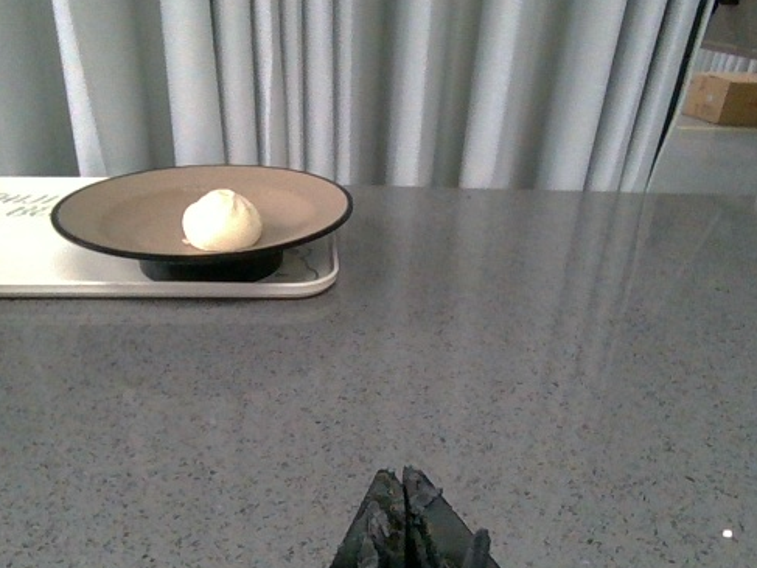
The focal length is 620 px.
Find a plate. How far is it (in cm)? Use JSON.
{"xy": [125, 215], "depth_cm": 49.7}
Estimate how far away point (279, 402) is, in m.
0.339
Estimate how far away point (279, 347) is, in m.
0.390
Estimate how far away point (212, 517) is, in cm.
26.4
